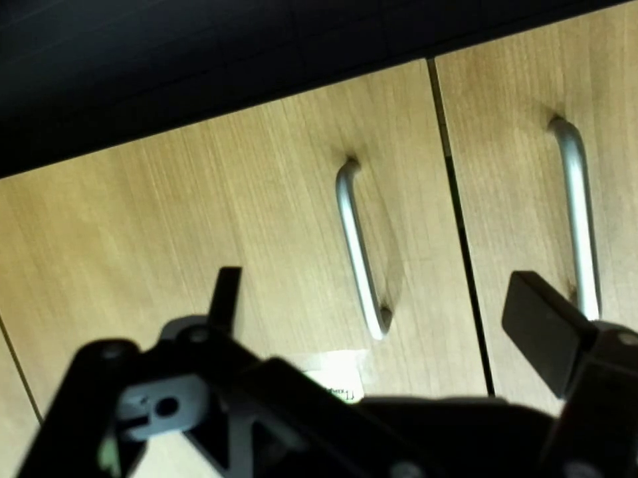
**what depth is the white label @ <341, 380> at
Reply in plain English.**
The z-distance from the camera to the white label @ <341, 380> is 334 mm.

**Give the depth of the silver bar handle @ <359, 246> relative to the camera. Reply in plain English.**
As far as I can tell, the silver bar handle @ <359, 246> is 272 mm from the camera.

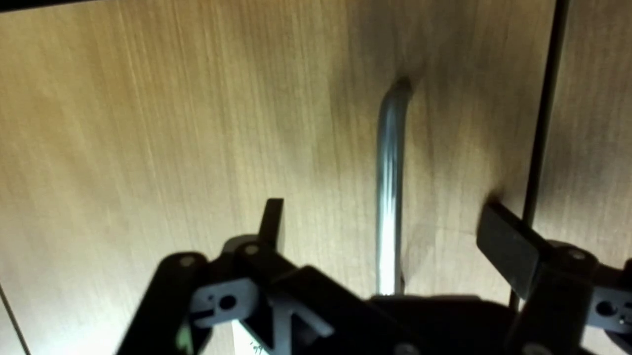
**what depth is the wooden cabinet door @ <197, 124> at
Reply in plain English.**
The z-distance from the camera to the wooden cabinet door @ <197, 124> is 191 mm.

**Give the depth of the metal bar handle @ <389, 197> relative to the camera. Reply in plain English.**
As far as I can tell, the metal bar handle @ <389, 197> is 144 mm from the camera.

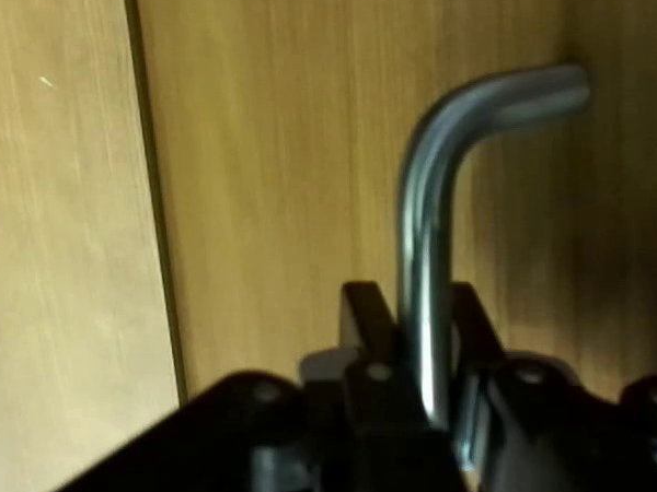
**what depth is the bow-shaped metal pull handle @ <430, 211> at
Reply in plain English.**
The z-distance from the camera to the bow-shaped metal pull handle @ <430, 211> is 144 mm.

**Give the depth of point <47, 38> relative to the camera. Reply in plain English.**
As far as I can tell, point <47, 38> is 434 mm from the camera.

